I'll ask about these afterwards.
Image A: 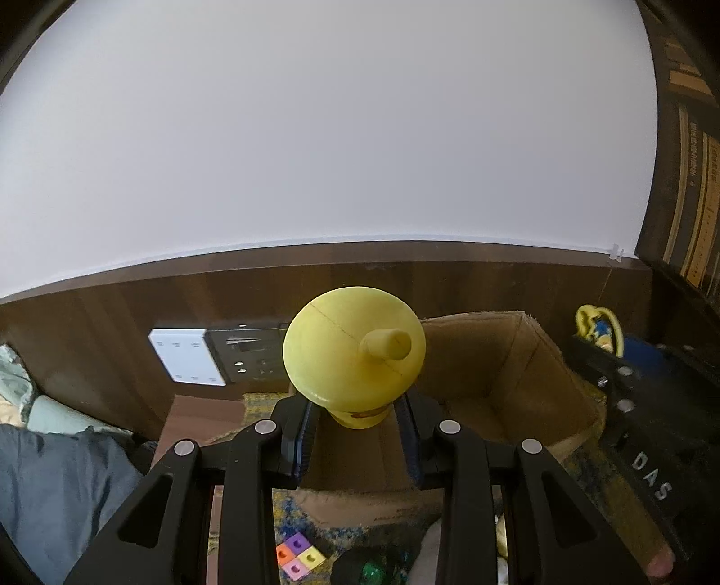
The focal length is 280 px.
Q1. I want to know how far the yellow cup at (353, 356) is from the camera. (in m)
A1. About 0.072 m.

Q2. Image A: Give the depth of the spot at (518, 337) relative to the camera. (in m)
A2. Approximately 0.265 m.

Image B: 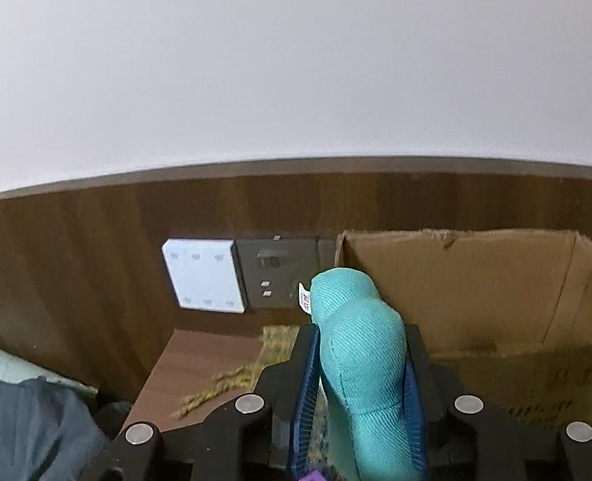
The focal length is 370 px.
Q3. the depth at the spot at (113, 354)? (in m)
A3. Depth: 0.566 m.

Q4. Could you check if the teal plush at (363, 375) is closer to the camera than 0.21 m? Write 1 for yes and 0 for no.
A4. 1

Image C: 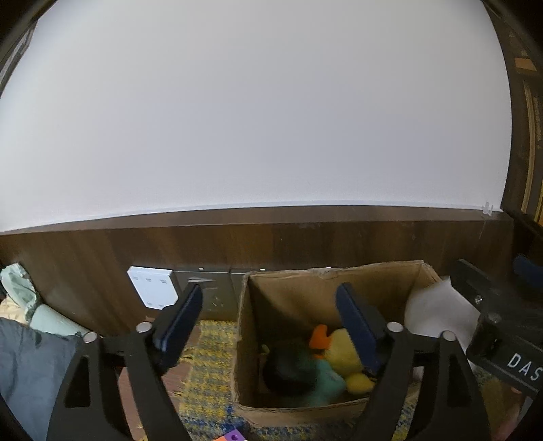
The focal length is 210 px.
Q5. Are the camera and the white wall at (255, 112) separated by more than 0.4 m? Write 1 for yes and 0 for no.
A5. 0

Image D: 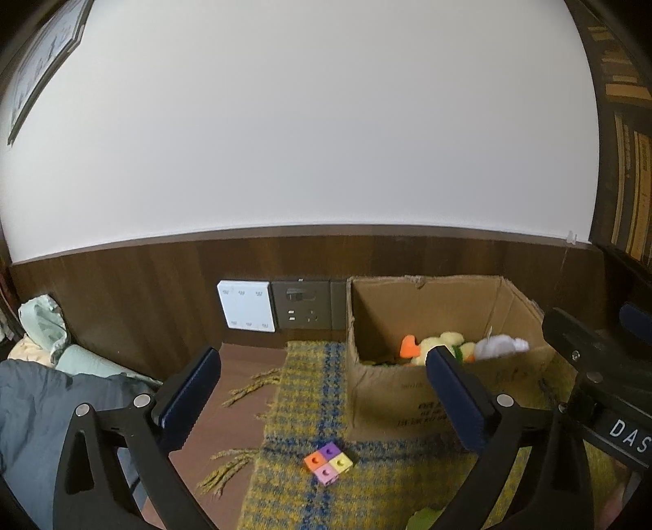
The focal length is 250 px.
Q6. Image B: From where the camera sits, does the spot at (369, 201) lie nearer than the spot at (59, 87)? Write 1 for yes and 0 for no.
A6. 1

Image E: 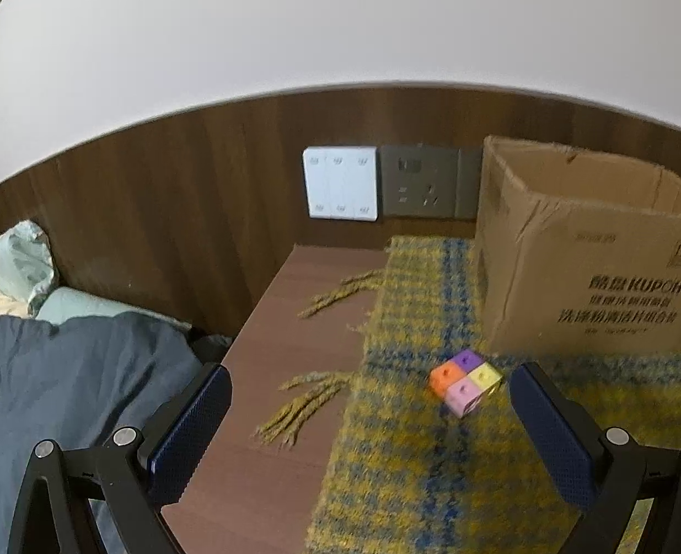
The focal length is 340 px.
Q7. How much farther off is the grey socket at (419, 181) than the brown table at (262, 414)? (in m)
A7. Roughly 0.100 m.

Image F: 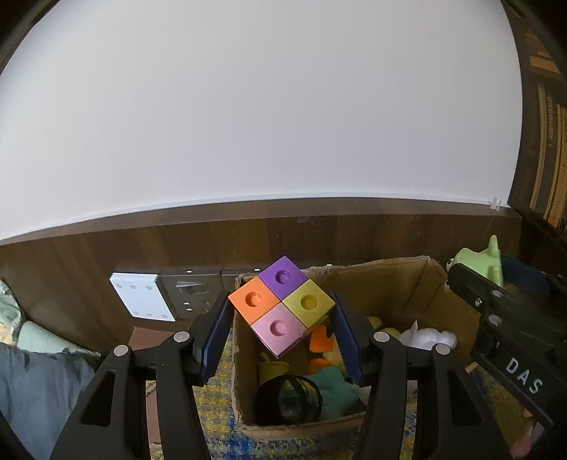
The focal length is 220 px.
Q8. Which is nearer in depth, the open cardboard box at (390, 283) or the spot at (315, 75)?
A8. That's the spot at (315, 75).

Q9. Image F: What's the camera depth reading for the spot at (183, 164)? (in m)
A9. Somewhere near 0.221 m.

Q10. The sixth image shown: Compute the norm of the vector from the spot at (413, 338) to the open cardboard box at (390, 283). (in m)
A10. Looks like 0.077 m.

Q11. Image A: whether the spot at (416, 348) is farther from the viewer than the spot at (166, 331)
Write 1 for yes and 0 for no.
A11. 0

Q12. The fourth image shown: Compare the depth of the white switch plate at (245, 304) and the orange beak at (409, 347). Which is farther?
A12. The white switch plate, by depth.

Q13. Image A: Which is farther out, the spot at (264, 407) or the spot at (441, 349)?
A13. The spot at (264, 407) is more distant.

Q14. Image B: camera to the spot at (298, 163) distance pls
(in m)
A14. Somewhere near 0.353 m.

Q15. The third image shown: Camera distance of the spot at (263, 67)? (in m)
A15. The depth is 0.186 m.

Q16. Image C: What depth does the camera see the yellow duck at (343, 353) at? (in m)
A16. Somewhere near 0.216 m.

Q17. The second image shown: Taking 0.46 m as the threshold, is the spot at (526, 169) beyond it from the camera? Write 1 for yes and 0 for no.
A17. 0

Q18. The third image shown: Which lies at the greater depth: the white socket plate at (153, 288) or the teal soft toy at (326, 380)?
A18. the white socket plate

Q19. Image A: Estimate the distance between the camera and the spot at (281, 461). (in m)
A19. Around 0.067 m.

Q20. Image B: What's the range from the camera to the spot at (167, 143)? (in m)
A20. Depth: 0.398 m.

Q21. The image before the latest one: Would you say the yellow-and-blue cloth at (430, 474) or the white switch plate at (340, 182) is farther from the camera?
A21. The white switch plate is further away.

